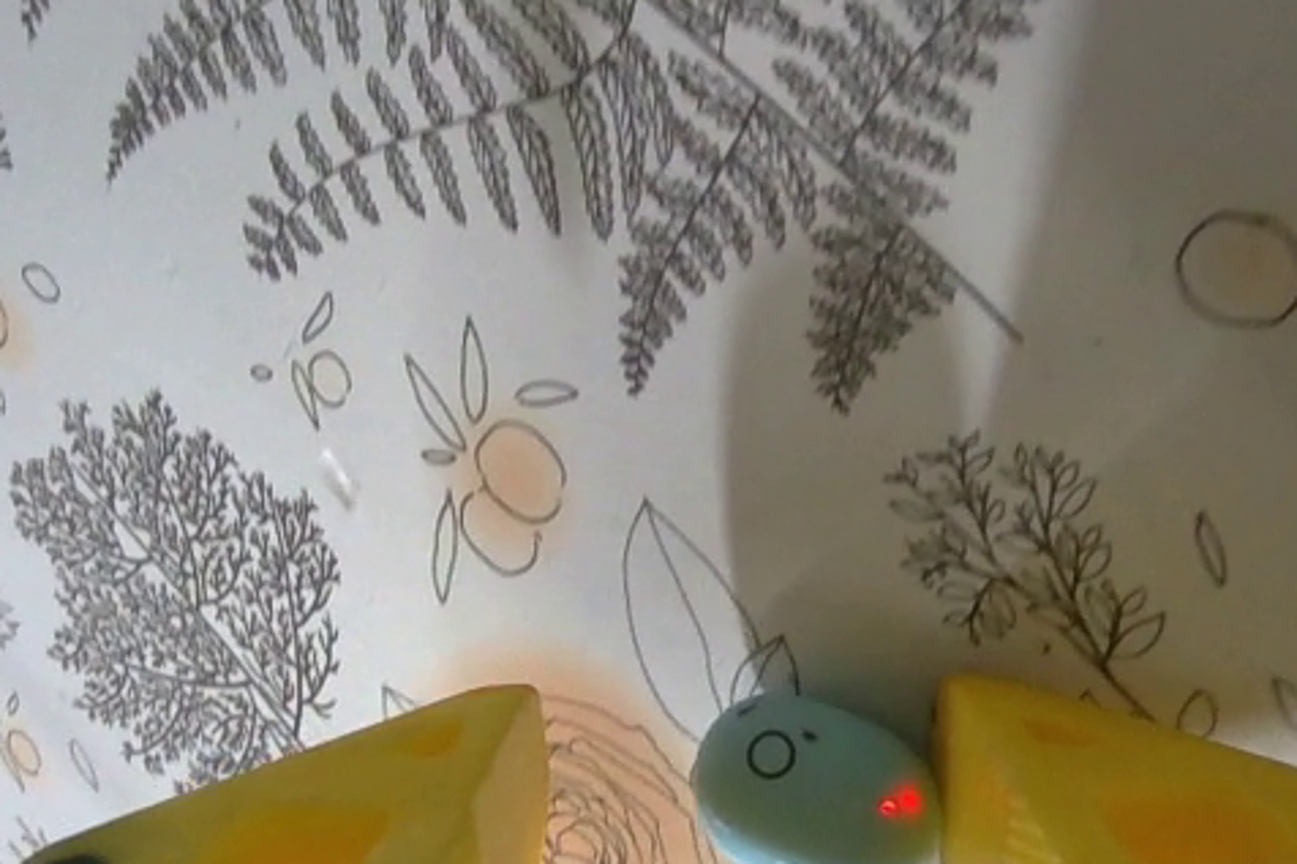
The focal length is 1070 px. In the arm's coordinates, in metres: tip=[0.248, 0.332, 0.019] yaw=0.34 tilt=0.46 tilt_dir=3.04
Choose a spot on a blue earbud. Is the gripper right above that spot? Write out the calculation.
Blue earbud: pixel (805, 797)
Going straight down, the gripper lands at: (740, 731)
Gap right in the image ≈ 0.007 m
Gap up in the image ≈ -0.004 m
Image right, in the arm's axes = (cos(yaw), sin(yaw)) = (cos(0.34), sin(0.34)) = (0.943, 0.333)
Image up, in the arm's axes = (-sin(yaw), cos(yaw)) = (-0.333, 0.943)
Move = gap right * image right + gap up * image up = 0.007 * (0.943, 0.333) + (-0.004) * (-0.333, 0.943) = (0.008, -0.001) m
Target = tip + move = (0.248, 0.332) + (0.008, -0.001) = (0.256, 0.331) m
Distance to move = sqrt(0.008^2 + (-0.001)^2) = 0.008 m
Lined up (within 0.02 m)? 0.008 < 0.02, so yes
